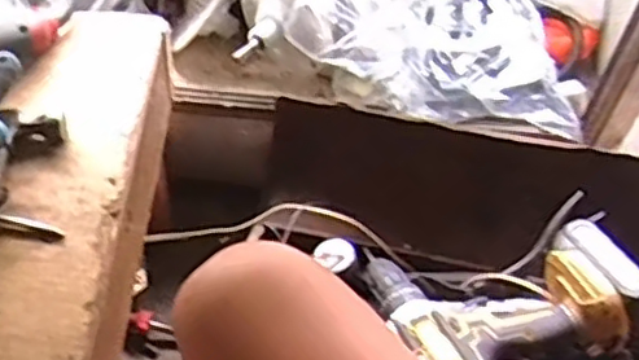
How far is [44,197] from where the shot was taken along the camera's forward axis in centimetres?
61.4

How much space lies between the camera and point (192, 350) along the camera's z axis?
0.47 meters

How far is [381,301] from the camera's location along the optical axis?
2.613ft

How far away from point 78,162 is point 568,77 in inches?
22.33

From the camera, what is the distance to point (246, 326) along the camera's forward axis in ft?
1.50

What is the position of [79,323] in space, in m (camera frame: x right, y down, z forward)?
(-0.173, 0.104, 0.553)

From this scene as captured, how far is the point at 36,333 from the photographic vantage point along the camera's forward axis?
1.790 ft

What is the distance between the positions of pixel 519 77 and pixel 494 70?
0.201 ft

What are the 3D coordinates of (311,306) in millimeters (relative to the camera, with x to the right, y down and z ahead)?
(-5, 74, 463)

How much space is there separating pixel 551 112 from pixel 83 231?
517 mm

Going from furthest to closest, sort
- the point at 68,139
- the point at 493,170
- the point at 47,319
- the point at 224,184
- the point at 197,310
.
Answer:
the point at 224,184 > the point at 493,170 > the point at 68,139 > the point at 47,319 > the point at 197,310

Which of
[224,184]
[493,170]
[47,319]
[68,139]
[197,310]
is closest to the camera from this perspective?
[197,310]

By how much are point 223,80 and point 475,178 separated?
311 millimetres

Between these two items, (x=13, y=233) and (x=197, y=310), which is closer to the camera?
(x=197, y=310)

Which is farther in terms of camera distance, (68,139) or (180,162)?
(180,162)

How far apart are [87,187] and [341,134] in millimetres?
309

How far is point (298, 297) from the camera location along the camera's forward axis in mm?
463

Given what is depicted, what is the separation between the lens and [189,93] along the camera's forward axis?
865mm

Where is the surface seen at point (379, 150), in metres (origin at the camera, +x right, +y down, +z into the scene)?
(0.061, -0.031, 0.842)

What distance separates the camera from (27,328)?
54.8cm

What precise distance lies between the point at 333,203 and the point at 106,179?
0.31 metres

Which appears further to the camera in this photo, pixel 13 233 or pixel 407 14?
pixel 407 14

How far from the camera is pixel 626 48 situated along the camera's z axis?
787mm
